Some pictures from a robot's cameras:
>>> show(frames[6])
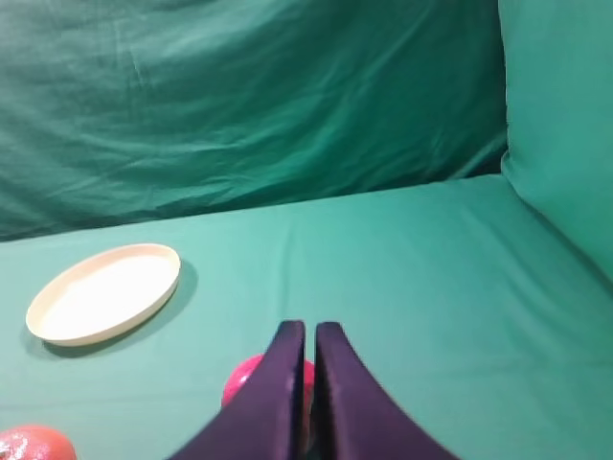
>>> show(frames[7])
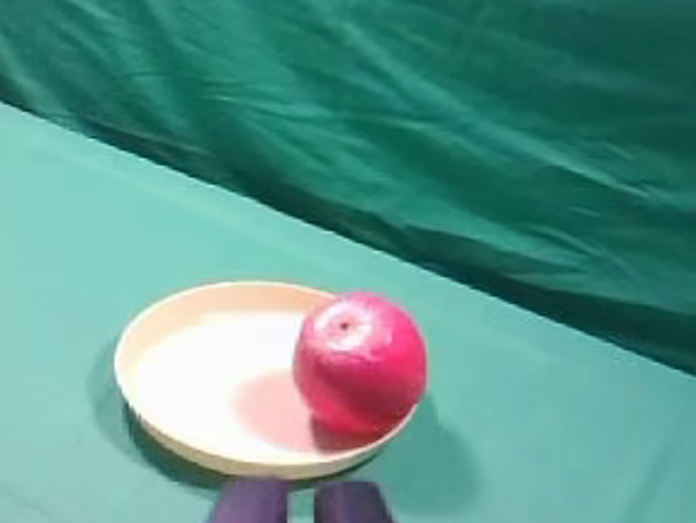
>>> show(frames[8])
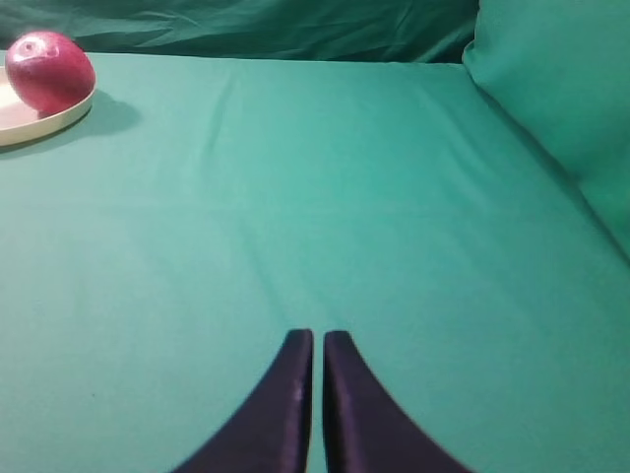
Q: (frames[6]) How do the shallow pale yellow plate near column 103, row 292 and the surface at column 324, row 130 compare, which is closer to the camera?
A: shallow pale yellow plate near column 103, row 292
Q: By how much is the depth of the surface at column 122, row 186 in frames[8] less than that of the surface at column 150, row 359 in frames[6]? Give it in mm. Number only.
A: 71
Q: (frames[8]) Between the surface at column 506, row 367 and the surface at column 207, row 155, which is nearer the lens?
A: surface at column 506, row 367
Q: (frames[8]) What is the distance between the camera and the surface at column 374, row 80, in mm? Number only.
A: 613
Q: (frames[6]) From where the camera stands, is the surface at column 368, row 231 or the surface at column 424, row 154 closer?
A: surface at column 368, row 231
